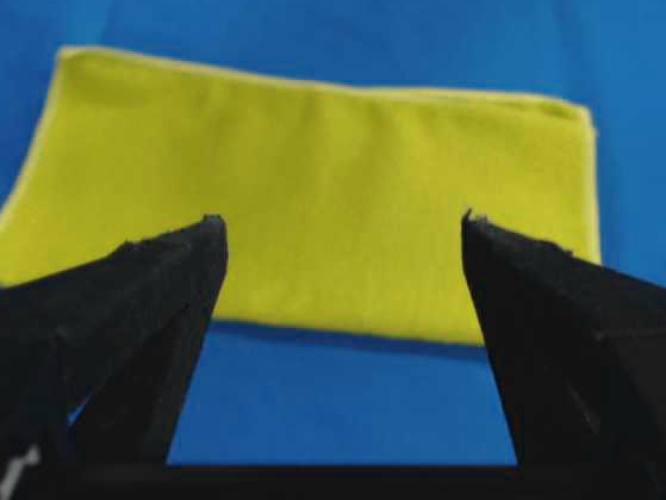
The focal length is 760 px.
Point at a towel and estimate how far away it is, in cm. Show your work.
Pixel: (318, 202)
Edges: (21, 169), (598, 231)
Apparent size = √((598 - 21)² + (231 - 169)²) = 580 px
Physical size ≈ 28.3 cm
Distance = focal length · physical size / apparent size = 760 · 28.3 / 580 = 37.1 cm
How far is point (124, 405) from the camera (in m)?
0.113
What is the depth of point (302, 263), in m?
0.355
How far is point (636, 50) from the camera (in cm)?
40.3
